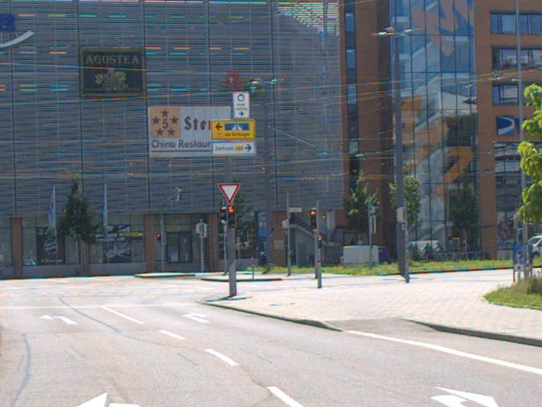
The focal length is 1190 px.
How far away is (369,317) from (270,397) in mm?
14727

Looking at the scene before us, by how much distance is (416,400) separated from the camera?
1251 cm

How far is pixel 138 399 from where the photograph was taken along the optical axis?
12998mm

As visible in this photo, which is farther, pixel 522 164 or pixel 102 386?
pixel 522 164

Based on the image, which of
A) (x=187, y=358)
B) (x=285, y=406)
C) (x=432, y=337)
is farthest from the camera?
(x=432, y=337)

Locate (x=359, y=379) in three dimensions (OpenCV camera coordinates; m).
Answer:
(1.11, 2.11, 14.89)

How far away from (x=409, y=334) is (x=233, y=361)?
22.5 feet

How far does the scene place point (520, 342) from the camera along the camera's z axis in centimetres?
2053

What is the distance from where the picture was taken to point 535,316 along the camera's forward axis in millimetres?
24700

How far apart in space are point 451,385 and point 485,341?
22.4 feet

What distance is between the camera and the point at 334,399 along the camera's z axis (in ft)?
41.8

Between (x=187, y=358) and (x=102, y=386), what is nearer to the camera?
(x=102, y=386)

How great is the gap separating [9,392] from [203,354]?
18.6ft

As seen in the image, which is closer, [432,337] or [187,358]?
[187,358]

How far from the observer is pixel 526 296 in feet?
96.4

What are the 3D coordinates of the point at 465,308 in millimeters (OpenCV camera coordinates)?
(4649, 2374, 28254)

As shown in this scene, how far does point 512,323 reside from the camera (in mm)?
23438

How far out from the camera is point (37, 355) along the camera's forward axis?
758 inches

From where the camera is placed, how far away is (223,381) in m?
14.8

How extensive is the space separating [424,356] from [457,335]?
17.8 ft

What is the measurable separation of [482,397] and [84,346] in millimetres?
10223

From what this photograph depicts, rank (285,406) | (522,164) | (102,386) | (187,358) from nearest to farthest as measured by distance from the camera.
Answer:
1. (285,406)
2. (102,386)
3. (187,358)
4. (522,164)

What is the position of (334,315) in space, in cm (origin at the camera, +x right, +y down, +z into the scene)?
(154, 259, 2886)
